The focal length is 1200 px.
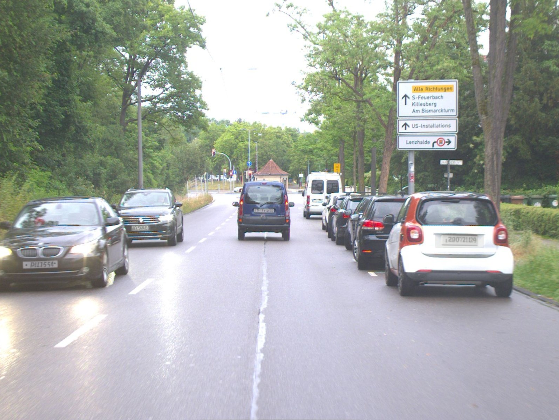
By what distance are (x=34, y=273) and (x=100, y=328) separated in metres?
6.19

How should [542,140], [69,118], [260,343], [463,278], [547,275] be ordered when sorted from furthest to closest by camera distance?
[69,118] > [542,140] > [547,275] > [463,278] > [260,343]

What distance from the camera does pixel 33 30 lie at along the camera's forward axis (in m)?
45.6

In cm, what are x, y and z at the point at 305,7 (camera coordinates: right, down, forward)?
(134, -1014, 6060)

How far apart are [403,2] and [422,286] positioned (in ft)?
126

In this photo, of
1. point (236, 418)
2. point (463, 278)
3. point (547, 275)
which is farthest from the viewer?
point (547, 275)

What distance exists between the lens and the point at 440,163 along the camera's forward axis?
61.1 metres

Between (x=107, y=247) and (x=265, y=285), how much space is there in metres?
2.63

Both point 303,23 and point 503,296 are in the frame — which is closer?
point 503,296

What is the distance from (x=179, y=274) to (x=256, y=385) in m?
11.9

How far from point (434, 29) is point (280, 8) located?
10.7 meters

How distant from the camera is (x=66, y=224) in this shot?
20.0 meters

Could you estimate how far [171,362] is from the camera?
10.6m

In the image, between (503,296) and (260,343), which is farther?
(503,296)

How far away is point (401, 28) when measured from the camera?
51899mm

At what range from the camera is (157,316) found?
14669 mm

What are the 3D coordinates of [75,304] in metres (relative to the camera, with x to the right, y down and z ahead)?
(-2.75, 1.27, 16.12)

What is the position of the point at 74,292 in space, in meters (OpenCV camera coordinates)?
(-3.09, 1.24, 18.06)

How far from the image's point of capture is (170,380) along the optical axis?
9416 millimetres

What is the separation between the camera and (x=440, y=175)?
64130 mm

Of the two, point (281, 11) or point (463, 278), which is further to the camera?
point (281, 11)

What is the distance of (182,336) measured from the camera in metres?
12.4

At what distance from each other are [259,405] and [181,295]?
348 inches
